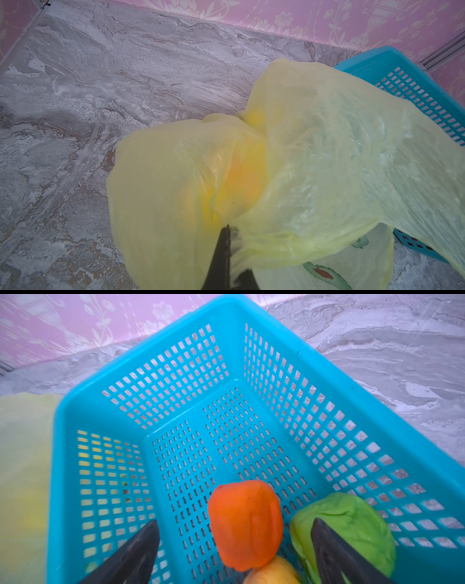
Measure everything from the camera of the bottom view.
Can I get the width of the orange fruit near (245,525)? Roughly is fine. approximately 6 cm
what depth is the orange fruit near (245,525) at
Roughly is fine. approximately 12 cm
